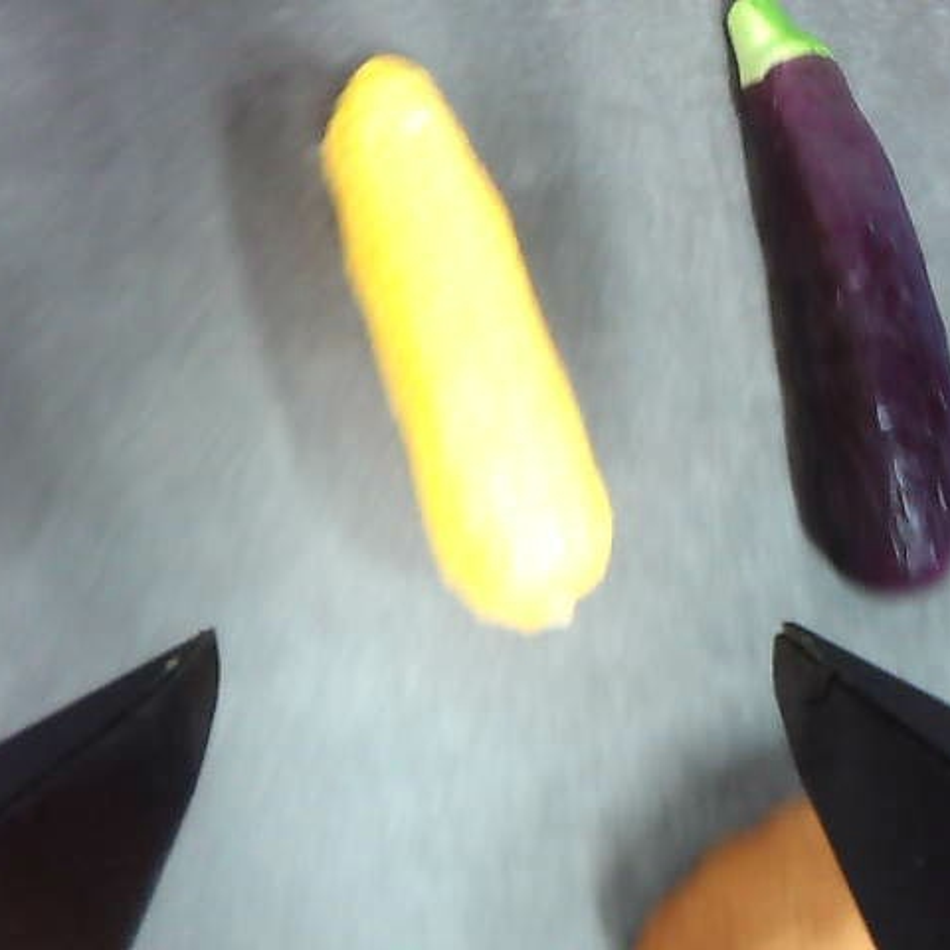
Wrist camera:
Question: Would moving the gripper 5.4cm in its pointing direction leave it still before the long glossy purple eggplant located at (873,424)? True or false?
Answer: true

Question: Is the long glossy purple eggplant located at (873,424) left or right of the gripper, and by how much in cm? Leave out the unit. Use signs: + is right.
Answer: 10.0

